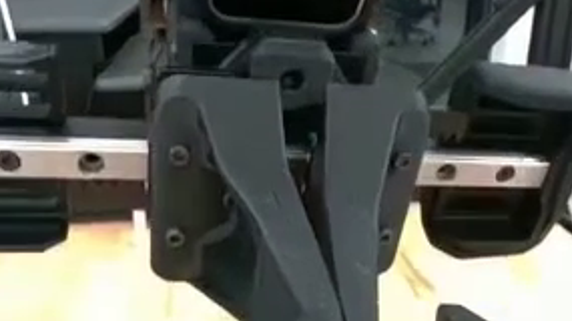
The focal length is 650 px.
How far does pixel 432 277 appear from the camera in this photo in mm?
521

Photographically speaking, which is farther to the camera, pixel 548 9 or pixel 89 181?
pixel 548 9

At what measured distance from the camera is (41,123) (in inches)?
6.98

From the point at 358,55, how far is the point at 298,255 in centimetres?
7.8

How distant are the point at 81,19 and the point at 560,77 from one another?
0.878m

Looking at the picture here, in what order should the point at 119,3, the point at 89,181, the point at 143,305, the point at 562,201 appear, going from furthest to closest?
the point at 119,3, the point at 143,305, the point at 562,201, the point at 89,181

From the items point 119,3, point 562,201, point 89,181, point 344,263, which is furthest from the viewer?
point 119,3

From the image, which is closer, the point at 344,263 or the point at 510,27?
the point at 344,263

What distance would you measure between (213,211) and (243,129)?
0.024 m

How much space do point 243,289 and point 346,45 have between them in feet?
0.268

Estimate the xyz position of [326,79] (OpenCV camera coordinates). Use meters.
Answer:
(0.011, -0.022, 0.182)

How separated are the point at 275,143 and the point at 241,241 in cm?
2.4

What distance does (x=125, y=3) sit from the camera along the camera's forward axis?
1.125 metres

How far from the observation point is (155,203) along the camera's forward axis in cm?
16.8

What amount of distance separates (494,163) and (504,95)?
21 mm

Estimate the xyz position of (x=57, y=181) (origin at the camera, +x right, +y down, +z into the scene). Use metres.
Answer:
(-0.063, 0.006, 0.185)

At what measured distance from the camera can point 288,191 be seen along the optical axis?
0.145 metres

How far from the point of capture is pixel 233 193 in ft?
0.483

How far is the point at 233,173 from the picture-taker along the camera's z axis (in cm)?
14.7

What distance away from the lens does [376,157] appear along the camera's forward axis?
0.509ft

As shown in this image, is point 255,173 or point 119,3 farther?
point 119,3

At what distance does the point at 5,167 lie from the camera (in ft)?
0.563

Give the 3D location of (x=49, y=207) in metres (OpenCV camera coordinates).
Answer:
(-0.067, 0.014, 0.188)
